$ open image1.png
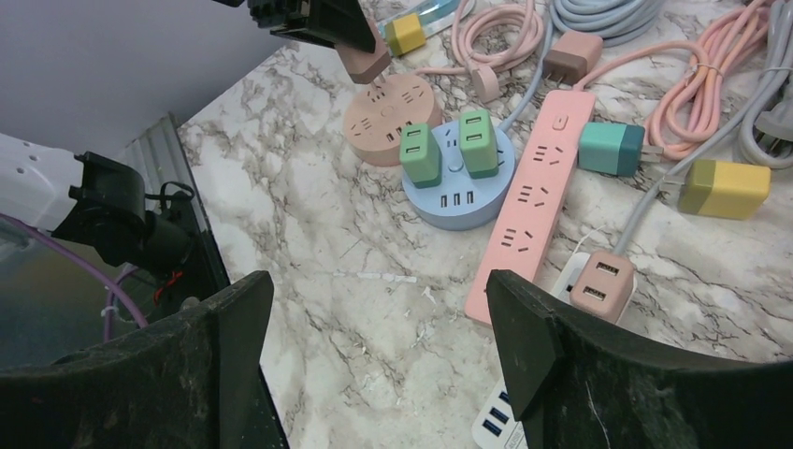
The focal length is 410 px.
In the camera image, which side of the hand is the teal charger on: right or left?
right
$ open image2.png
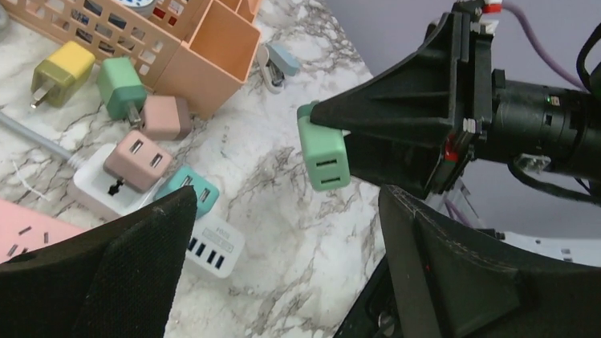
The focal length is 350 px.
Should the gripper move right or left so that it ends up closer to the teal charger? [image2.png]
left
